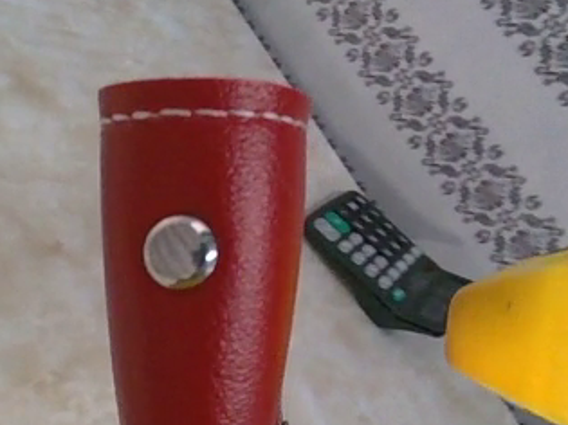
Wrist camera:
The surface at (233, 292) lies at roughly 67 millimetres from the camera.
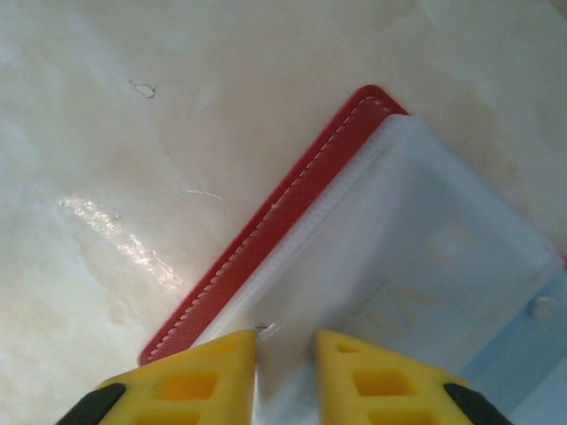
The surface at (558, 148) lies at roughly 97 millimetres from the camera.
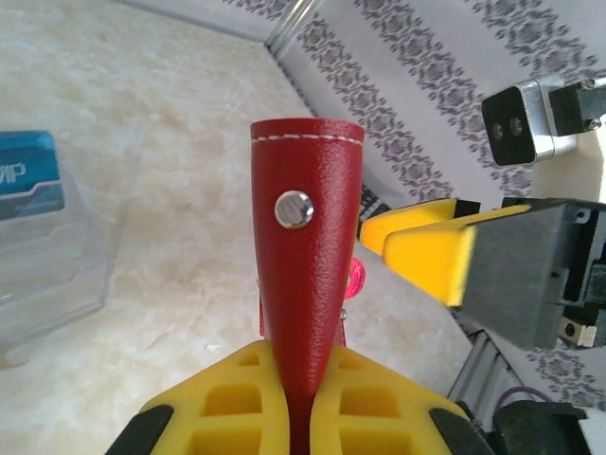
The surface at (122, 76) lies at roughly 449 millimetres from the camera.
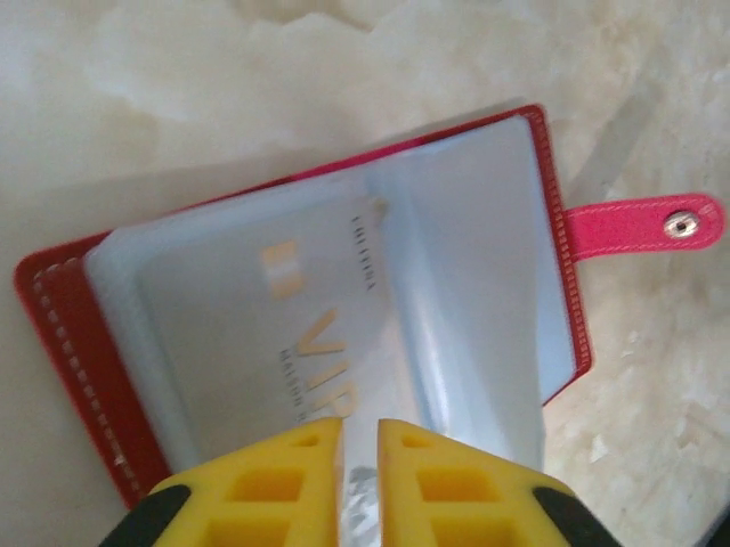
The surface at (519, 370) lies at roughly 150 millimetres from the camera.
